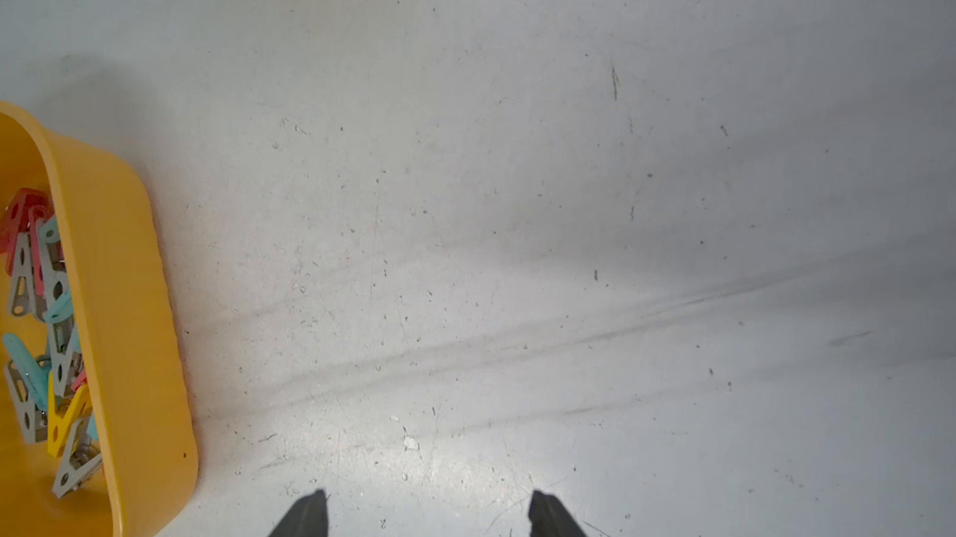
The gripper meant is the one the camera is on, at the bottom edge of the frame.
[INFO] the red clothespin at (12, 223) ahead of fingertips along the approach axis: 19.5 cm
[INFO] the red clothespin at (12, 223) left/right of gripper: left
